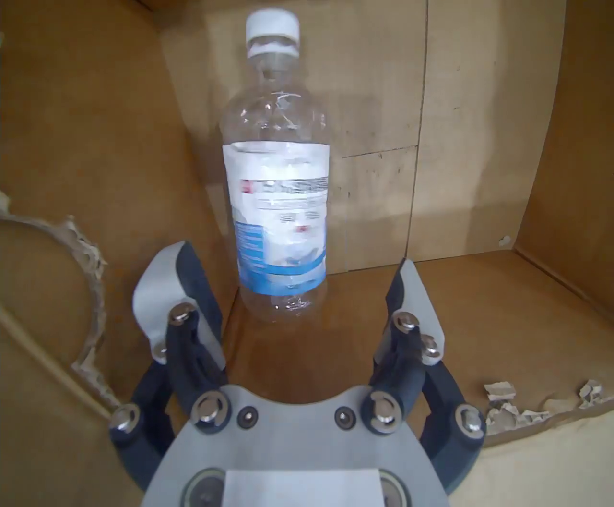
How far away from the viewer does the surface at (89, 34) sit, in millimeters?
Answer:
84
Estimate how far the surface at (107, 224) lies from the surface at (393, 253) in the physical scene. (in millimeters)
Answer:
224
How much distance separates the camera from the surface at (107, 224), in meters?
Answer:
0.092
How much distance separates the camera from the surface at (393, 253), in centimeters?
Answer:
23.1
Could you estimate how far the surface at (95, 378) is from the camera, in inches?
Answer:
3.0
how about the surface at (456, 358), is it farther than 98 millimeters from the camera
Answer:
Yes
